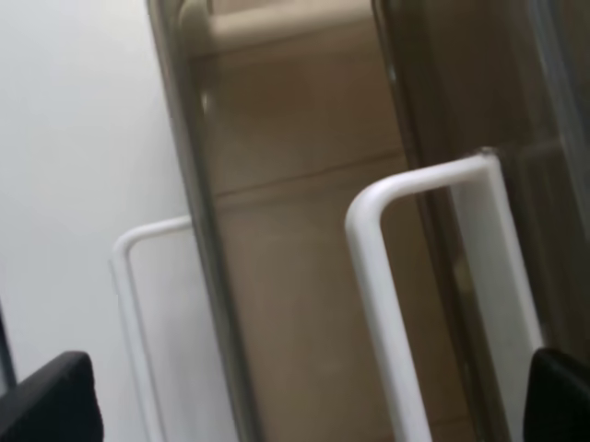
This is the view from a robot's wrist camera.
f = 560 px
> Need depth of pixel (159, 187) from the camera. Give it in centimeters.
26.7
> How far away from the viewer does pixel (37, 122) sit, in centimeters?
26.3
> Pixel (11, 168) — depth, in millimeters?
262
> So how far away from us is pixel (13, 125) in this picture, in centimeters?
26.2
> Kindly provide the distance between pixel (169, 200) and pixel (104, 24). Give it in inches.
3.4
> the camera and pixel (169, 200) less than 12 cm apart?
No.
